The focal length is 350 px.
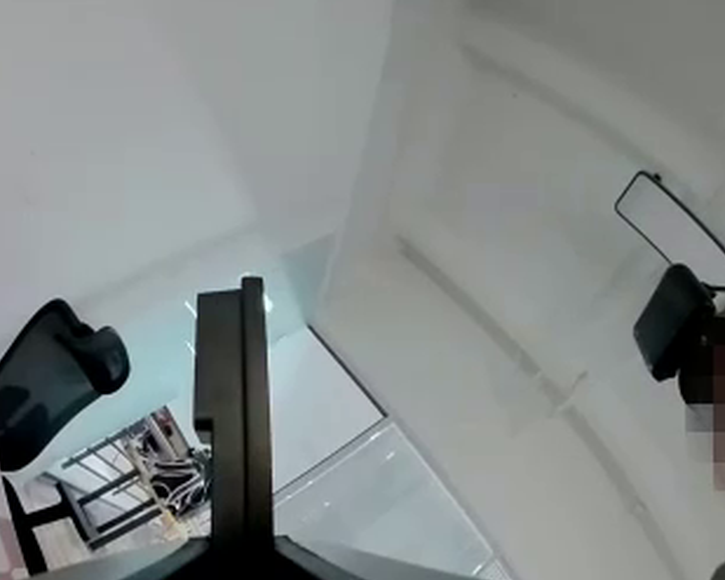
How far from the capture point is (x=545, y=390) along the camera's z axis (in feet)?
8.282

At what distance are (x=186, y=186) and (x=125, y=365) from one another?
0.716 m

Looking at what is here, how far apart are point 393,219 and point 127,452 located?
9.177 ft

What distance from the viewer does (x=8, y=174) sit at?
68.7cm

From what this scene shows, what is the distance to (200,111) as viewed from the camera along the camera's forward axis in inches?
43.01

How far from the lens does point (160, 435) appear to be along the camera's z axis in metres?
2.375

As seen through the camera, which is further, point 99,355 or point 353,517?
point 353,517

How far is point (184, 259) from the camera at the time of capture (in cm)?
142.9

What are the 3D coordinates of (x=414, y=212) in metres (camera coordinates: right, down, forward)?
(0.397, -0.585, 2.834)

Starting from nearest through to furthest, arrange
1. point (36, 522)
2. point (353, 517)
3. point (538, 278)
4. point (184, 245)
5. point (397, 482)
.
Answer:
point (36, 522) → point (184, 245) → point (353, 517) → point (397, 482) → point (538, 278)

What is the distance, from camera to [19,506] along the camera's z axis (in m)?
0.670

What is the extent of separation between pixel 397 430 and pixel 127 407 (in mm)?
1771

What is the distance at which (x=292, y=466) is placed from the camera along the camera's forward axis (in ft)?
7.015

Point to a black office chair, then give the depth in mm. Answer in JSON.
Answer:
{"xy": [48, 376], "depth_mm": 793}

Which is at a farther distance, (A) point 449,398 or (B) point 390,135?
(A) point 449,398

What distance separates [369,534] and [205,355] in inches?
91.58

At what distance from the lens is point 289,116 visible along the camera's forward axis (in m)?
1.391

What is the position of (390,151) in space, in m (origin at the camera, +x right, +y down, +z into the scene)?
(0.190, -0.823, 2.191)
